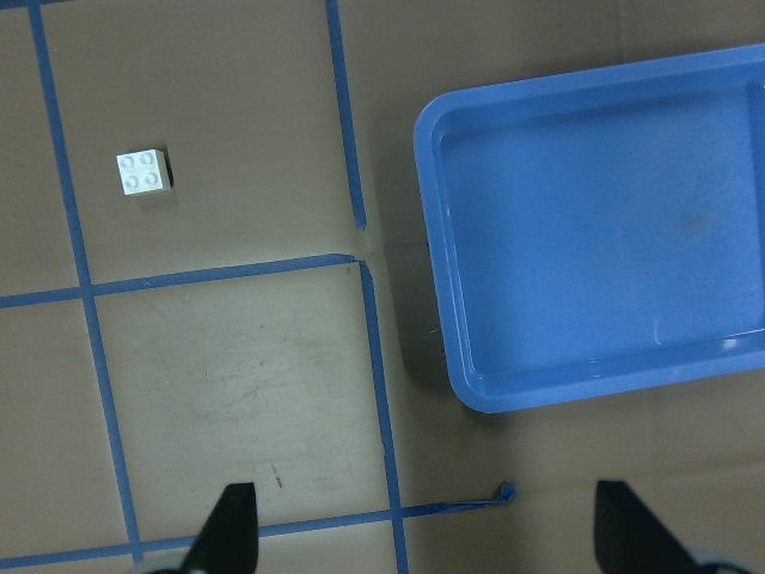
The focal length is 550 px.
left-right and up-down from the gripper axis to the tray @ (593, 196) (centimetres):
16.4 to the right, 10.1 up
the tray offset from the fingertips along pointing direction (centimetres):
33.3
